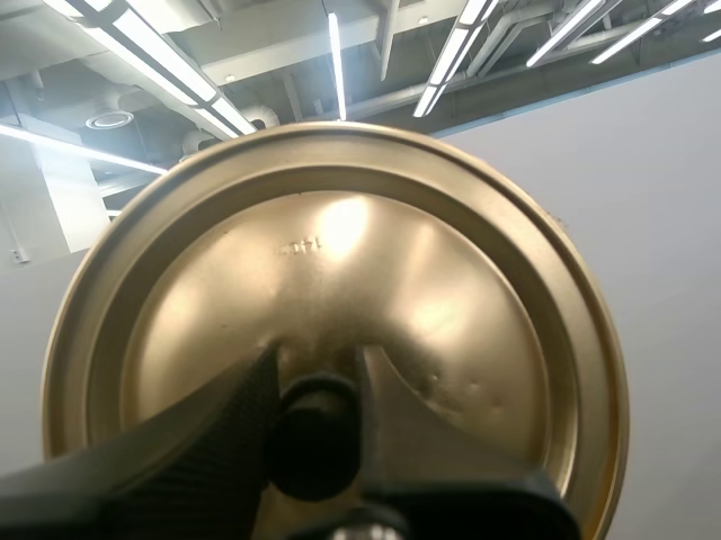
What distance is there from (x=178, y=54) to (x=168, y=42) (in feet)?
0.489

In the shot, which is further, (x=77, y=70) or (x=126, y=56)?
(x=77, y=70)

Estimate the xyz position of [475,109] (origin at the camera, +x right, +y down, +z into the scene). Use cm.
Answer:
(125.0, -185.7, 508.3)

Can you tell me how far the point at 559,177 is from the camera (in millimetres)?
480

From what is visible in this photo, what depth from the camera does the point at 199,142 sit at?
409.1 cm

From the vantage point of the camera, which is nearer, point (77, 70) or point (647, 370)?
point (647, 370)

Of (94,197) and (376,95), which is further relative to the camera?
(376,95)

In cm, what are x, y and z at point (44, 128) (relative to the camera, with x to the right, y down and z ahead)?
(-243.0, -105.3, 325.2)

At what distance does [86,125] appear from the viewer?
3526 mm

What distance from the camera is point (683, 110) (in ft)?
1.573

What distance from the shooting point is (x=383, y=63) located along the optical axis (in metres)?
4.515

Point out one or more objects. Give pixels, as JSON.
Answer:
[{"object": "gold lid", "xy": [338, 246]}]

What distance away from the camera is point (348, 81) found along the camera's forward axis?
4.885 meters

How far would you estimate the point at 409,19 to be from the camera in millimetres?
4146

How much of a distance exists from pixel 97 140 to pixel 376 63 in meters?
2.923

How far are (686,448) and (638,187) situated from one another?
0.310 m

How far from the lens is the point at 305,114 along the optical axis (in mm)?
4720

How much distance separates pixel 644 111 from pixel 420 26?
4.453m
